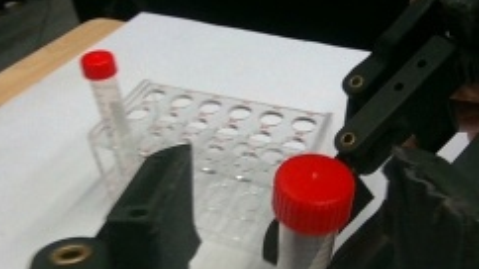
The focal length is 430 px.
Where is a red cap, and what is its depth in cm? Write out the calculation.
Location: (313, 179)
Endpoints: (274, 194), (353, 194)
Size in the image = 353 − 274 = 79 px
Real size ≈ 2.0 cm
Distance = focal length × real size / size in the image = 430 × 2.0 / 79 = 10.9 cm
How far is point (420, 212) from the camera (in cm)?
8.4
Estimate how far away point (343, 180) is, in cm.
11.3
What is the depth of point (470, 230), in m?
0.07
